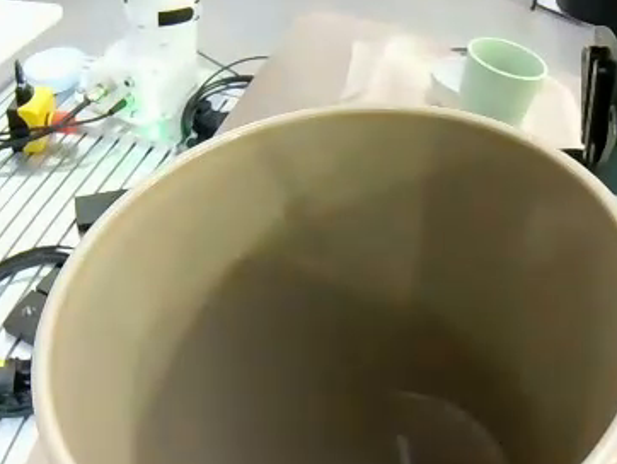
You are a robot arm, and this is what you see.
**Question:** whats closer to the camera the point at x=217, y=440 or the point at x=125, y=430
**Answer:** the point at x=125, y=430

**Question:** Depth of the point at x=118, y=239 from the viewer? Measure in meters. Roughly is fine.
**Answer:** 0.10 metres

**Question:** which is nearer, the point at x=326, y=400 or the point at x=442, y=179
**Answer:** the point at x=442, y=179

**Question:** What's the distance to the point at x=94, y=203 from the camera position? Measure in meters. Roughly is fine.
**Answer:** 0.81 metres

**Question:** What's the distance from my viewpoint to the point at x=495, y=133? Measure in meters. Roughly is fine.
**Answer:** 0.10 metres

